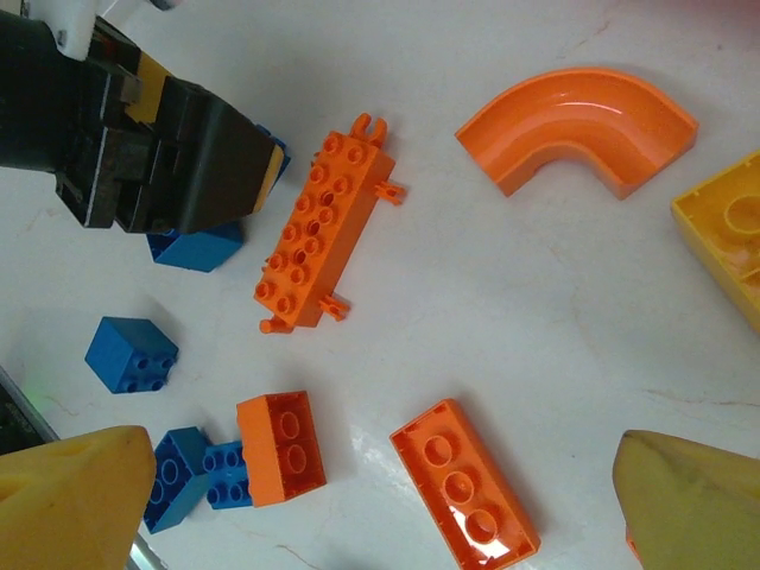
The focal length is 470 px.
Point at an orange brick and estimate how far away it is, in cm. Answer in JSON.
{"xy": [466, 481], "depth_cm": 18.9}
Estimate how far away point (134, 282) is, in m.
0.325
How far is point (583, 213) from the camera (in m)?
0.189
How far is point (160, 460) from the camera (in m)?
0.258
